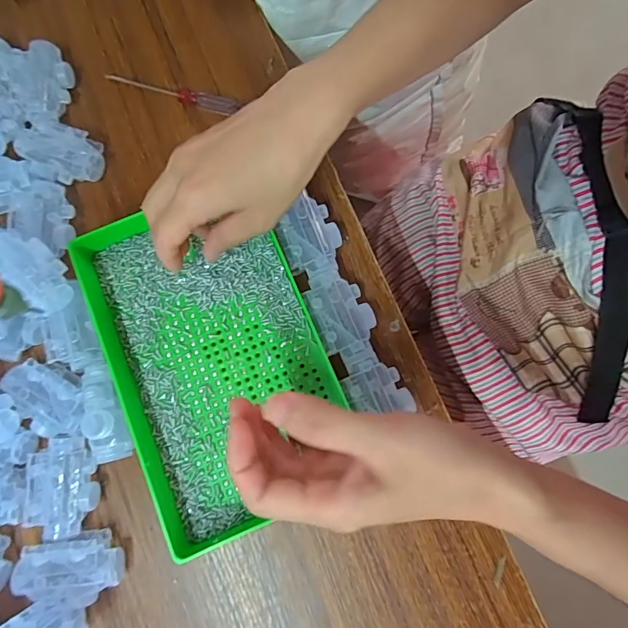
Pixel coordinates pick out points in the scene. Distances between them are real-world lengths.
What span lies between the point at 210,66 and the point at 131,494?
366mm

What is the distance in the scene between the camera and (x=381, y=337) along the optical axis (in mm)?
357

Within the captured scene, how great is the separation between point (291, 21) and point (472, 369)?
1.206 feet

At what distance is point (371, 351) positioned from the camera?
0.332m

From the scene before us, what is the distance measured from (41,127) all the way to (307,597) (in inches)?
16.68

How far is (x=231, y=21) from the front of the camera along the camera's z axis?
16.04 inches

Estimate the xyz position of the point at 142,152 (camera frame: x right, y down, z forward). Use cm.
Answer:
(-15.0, -14.0, 39.3)

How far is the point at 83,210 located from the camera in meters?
0.385

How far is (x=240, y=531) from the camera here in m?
0.304

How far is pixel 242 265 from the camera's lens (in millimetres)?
356

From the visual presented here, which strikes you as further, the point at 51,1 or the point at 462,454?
the point at 51,1

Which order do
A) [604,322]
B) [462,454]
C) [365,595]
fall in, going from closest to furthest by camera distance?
1. [462,454]
2. [365,595]
3. [604,322]

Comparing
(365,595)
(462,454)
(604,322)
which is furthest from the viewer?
(604,322)

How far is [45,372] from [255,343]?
15.7 centimetres

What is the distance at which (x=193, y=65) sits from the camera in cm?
40.5

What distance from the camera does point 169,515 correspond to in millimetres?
316

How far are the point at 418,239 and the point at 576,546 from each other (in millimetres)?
338

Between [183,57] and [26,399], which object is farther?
[183,57]

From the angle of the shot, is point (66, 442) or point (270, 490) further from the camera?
point (66, 442)

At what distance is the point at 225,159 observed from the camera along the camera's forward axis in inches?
10.13

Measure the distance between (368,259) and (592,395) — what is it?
237 millimetres

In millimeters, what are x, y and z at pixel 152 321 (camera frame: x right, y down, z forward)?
(-126, 6, 352)

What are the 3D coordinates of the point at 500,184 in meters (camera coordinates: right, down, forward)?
(0.188, -0.130, 0.453)
